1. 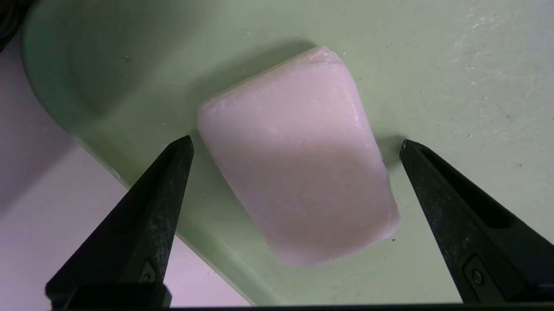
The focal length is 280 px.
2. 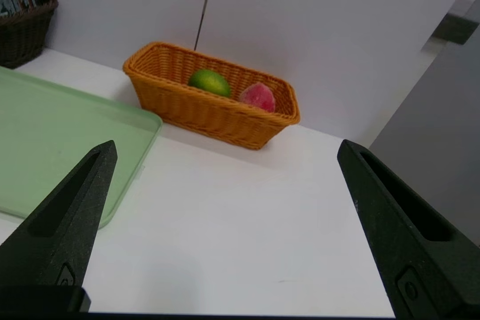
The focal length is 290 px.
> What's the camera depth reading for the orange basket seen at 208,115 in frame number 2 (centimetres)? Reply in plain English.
It's about 46.8 centimetres away.
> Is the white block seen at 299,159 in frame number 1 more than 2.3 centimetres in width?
Yes
